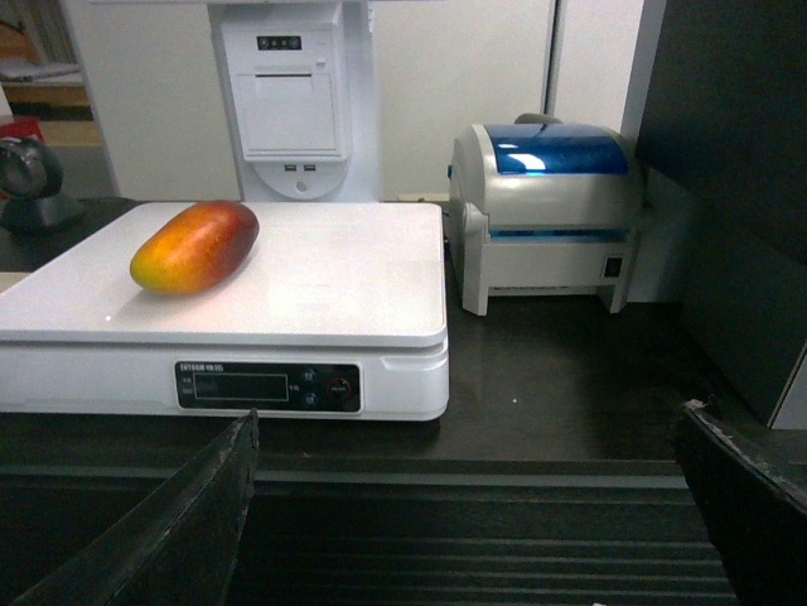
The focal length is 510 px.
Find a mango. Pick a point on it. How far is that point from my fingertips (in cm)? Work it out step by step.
Where the fingertips would meet: pixel (459, 429), depth ≈ 10.1 cm
Mango: pixel (196, 248), depth ≈ 37.2 cm
Forward = object depth - fingertip depth = 37.2 - 10.1 = 27.1 cm
Right of the fingertips ≈ -16.9 cm
Down from the fingertips ≈ -7.1 cm
Distance = √(forward² + right² + down²) = √(27.1² + (-16.9)² + (-7.1)²) = 32.7 cm
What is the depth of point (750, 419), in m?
0.402
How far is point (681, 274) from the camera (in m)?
0.534
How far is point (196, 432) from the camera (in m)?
0.382
